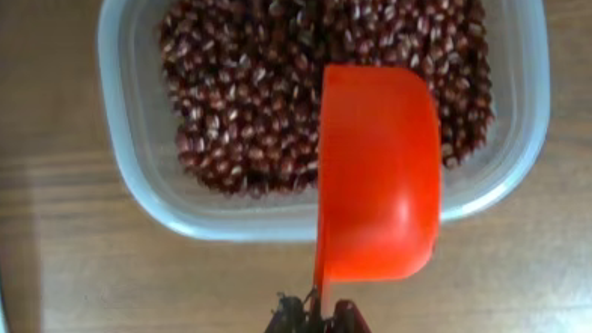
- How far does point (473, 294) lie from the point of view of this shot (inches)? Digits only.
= 9.5
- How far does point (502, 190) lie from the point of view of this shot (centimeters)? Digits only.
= 16.5
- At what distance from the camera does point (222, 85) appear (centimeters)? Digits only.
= 20.0
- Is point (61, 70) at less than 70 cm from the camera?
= Yes
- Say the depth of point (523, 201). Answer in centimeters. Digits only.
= 23.1
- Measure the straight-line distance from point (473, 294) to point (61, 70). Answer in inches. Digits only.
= 9.9
